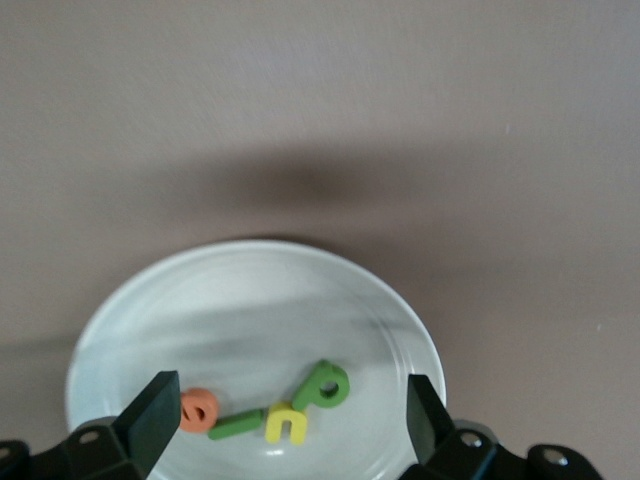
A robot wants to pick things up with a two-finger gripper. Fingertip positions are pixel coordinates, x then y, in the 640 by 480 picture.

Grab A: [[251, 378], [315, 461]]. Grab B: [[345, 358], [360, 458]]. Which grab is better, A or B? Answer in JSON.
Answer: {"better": "A", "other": "slips"}

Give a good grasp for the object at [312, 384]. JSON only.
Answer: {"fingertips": [[263, 372], [288, 470]]}

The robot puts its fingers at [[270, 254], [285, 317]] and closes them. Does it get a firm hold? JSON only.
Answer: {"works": false, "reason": "finger_hits_object"}

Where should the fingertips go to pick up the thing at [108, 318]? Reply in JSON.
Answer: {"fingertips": [[231, 213], [243, 281]]}

